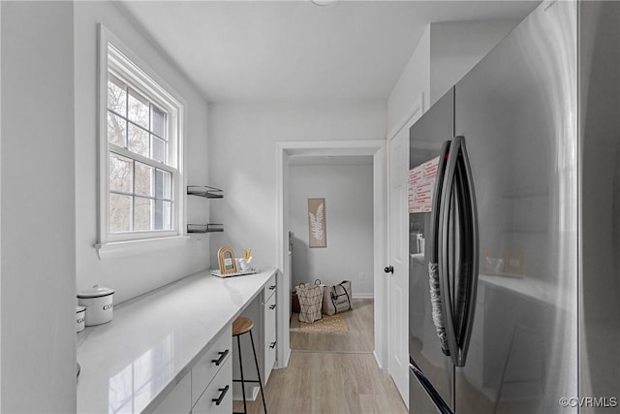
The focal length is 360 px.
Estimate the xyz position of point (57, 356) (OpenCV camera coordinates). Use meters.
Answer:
(-0.28, 0.16, 0.39)

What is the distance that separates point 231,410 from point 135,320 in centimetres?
64

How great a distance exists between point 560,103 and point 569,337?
0.40 m

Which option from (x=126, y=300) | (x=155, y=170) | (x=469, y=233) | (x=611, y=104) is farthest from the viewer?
(x=155, y=170)

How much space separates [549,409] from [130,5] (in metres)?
2.26

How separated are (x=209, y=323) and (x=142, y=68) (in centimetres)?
153

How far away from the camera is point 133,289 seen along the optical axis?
203cm

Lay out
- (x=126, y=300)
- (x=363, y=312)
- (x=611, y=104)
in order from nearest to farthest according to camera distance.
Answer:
(x=611, y=104)
(x=126, y=300)
(x=363, y=312)

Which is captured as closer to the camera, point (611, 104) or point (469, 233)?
point (611, 104)

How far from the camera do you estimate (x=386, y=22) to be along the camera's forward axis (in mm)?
1972

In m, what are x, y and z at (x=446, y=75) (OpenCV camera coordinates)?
(0.76, -0.73, 1.98)

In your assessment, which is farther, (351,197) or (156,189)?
(351,197)

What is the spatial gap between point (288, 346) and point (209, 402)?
1.94 meters

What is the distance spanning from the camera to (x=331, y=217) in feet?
18.3

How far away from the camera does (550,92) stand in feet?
2.13

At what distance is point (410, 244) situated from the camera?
1.53m

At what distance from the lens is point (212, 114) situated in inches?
131

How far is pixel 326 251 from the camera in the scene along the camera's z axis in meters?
5.54

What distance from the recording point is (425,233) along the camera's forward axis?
4.24 ft

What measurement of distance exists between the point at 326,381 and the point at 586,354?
2573 millimetres

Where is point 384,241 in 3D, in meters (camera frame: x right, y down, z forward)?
(0.66, 0.31, 3.17)

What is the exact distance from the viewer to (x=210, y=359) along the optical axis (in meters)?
1.47

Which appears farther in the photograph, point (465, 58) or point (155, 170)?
point (155, 170)
